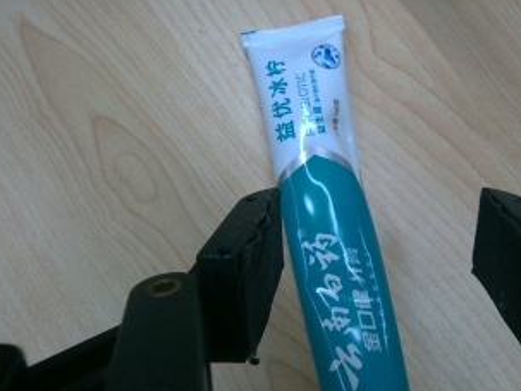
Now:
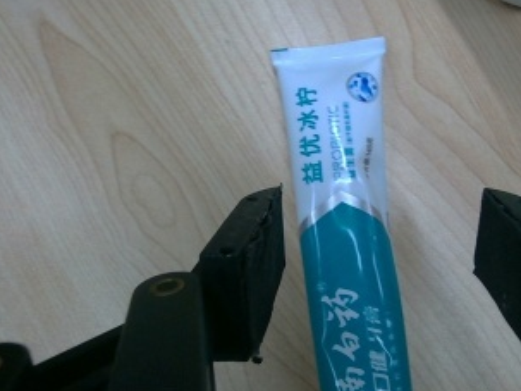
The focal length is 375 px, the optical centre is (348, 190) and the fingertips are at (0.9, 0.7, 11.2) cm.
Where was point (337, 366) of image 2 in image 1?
[322, 307]
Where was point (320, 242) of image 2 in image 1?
[296, 192]
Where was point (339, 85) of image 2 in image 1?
[305, 56]
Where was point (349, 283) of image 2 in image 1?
[328, 228]
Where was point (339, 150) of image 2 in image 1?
[308, 109]
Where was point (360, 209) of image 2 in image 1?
[332, 160]
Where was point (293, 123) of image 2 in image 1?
[265, 92]
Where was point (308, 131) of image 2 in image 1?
[279, 96]
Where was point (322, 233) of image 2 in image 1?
[297, 184]
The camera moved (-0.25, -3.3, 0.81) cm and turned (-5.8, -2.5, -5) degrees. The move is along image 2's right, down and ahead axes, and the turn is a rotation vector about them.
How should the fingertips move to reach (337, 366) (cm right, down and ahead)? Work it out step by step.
Match in image 1: (322, 307)
Lens distortion: small
Corrected for the turn = (322, 307) rotated by (5.8, 2.5, 5) degrees = (331, 264)
Disparity in y = 264 − 366 = -102 px
Pixels from centre = 264 − 190 = 74 px
Depth = (focal length × move down − pixels from centre × move ahead) ÷ disparity = (375 × (-3.3) − 74 × 0.81) ÷ (-102) = (-1237.5 − 59.94) ÷ (-102) = -1297.44 ÷ (-102) = 12.7 cm
Right of the camera = (x − centre x) × depth ÷ focal length = (337 − 348) × 12.7 ÷ 375 = -0.4 cm
Down from the camera = (y − centre y) × depth ÷ focal length = (366 − 190) × 12.7 ÷ 375 = 6.0 cm
From the fingertips = (right, down, depth) − fingertips = (-0.4, 6.0, 12.7) − (0.9, 0.7, 11.2) = (-1.3, 5.3, 1.5) cm
If I closed now, would that point be between the fingertips? no
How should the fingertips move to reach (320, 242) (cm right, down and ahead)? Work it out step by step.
Match in image 1: (296, 192)
Lens distortion: small
Corrected for the turn = (296, 192) rotated by (5.8, 2.5, 5) degrees = (314, 150)
Disparity in y = 150 − 242 = -92 px
Pixels from centre = 150 − 190 = -40 px
Depth = (focal length × move down − pixels from centre × move ahead) ÷ disparity = (375 × (-3.3) − (-40) × 0.81) ÷ (-92) = (-1237.5 − (-32.4)) ÷ (-92) = -1205.1 ÷ (-92) = 13.1 cm
Right of the camera = (x − centre x) × depth ÷ focal length = (320 − 348) × 13.1 ÷ 375 = -1.0 cm
Down from the camera = (y − centre y) × depth ÷ focal length = (242 − 190) × 13.1 ÷ 375 = 1.8 cm
From the fingertips = (right, down, depth) − fingertips = (-1.0, 1.8, 13.1) − (0.9, 0.7, 11.2) = (-1.9, 1.1, 1.9) cm
If I closed now, would that point be between the fingertips? no
